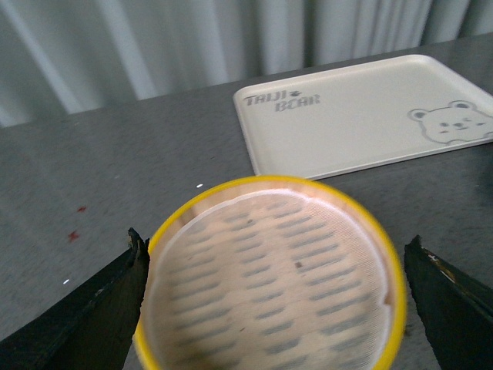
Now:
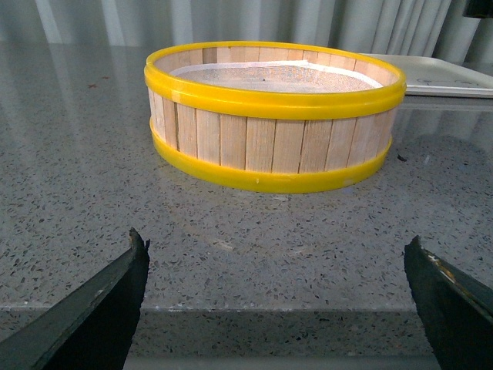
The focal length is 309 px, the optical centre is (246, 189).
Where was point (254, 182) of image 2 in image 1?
out of view
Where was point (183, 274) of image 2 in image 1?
out of view
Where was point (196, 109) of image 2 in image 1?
out of view
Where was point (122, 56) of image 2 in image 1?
[84, 134]
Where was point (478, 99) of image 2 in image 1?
[476, 146]
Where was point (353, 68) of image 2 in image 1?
[345, 211]
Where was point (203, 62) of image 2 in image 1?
[182, 224]
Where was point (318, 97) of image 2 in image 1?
out of view
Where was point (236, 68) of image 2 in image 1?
[218, 211]
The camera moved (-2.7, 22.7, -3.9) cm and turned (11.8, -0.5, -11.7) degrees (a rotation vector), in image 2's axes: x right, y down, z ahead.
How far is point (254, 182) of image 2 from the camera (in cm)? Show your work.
Same point in image 1: out of view, so can't triangulate
Depth by eye ≈ 20.8 cm
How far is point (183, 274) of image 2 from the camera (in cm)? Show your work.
Same point in image 1: out of view, so can't triangulate
Depth by eye ≈ 14.9 cm
